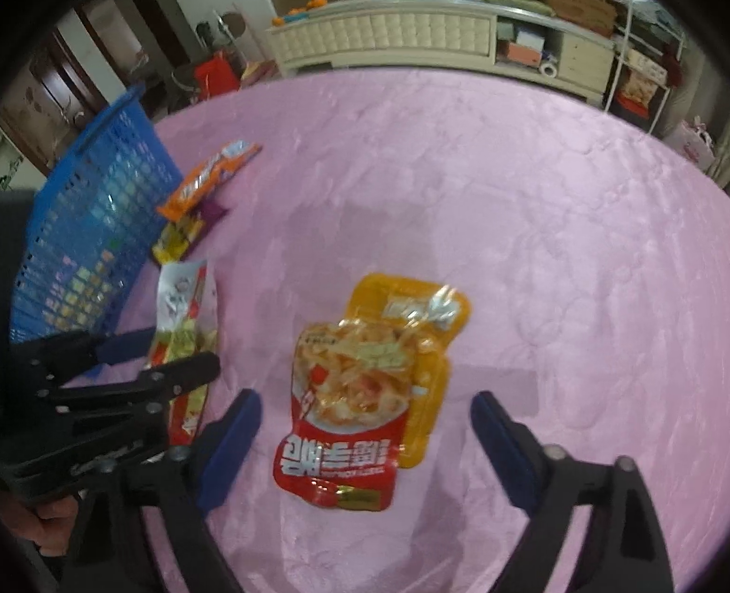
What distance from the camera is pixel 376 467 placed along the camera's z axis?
0.114m

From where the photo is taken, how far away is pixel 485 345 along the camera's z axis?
5.31 inches

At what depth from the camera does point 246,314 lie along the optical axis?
6.57 inches

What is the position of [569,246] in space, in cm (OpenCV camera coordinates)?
(12.9, -3.4, 14.7)

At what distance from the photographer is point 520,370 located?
0.414ft

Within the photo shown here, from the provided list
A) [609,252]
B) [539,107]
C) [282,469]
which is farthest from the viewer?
[539,107]

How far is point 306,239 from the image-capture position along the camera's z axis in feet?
0.592

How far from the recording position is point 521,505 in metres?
0.056

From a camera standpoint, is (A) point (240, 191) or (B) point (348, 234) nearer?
(B) point (348, 234)

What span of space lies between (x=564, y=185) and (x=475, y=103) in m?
0.124

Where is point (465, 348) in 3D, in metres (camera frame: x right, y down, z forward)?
(0.050, 0.025, 0.136)

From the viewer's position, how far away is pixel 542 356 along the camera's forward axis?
0.126m

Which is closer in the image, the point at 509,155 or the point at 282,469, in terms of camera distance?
the point at 282,469

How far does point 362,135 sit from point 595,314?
0.218m

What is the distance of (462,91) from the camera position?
23.1cm

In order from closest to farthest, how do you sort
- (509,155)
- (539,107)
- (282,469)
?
1. (282,469)
2. (509,155)
3. (539,107)

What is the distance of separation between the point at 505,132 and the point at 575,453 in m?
0.240

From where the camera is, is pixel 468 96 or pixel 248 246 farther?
pixel 468 96

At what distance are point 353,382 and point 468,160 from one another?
0.173 metres

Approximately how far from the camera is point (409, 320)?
13.8cm

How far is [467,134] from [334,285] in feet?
0.549

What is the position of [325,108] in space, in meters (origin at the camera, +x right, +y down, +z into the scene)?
(-0.040, -0.194, 0.249)

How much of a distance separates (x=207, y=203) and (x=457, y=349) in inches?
8.65
